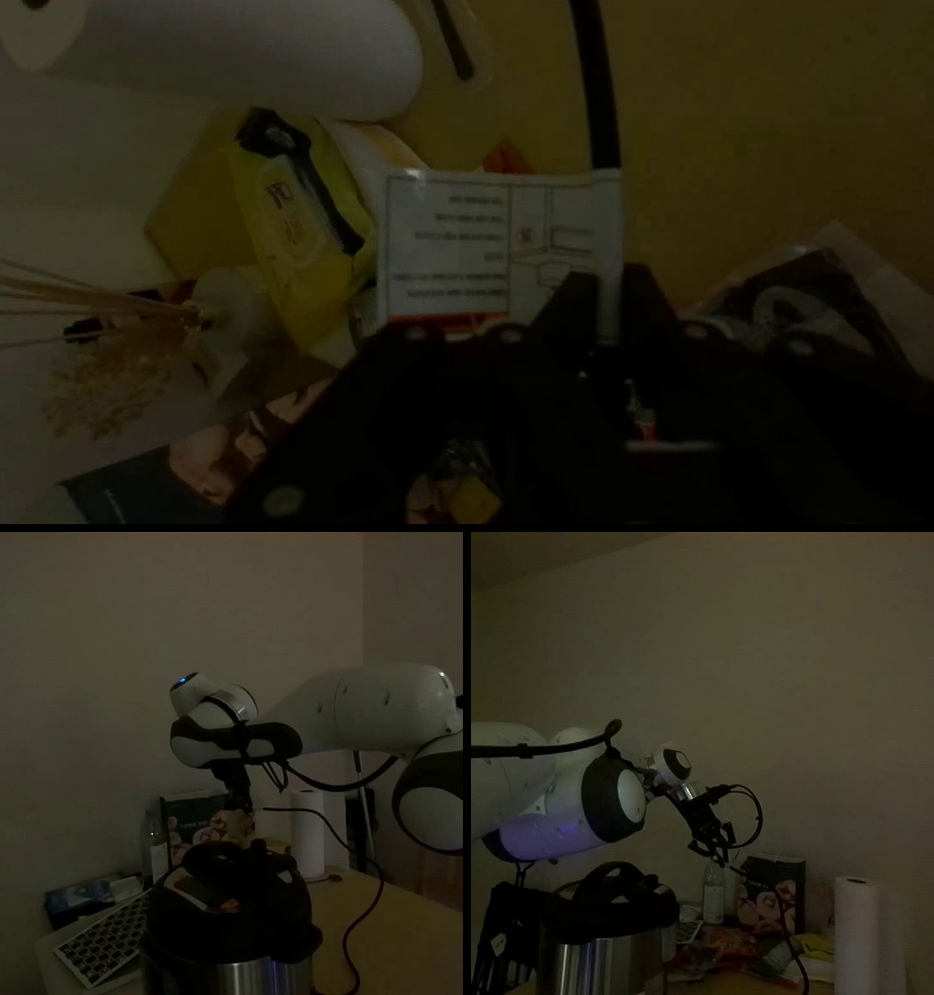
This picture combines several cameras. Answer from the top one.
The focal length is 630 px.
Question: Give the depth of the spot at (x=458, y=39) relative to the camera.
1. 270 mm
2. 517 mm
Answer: 2. 517 mm

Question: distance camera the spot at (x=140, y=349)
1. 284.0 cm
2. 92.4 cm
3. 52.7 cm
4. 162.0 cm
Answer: 3. 52.7 cm

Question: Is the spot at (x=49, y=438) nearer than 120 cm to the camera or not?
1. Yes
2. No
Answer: 1. Yes

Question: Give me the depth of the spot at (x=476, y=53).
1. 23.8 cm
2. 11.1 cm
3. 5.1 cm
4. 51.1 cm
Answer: 4. 51.1 cm

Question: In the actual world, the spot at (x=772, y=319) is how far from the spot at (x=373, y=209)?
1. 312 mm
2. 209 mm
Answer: 1. 312 mm

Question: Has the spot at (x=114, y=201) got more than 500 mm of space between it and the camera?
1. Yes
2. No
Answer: 1. Yes

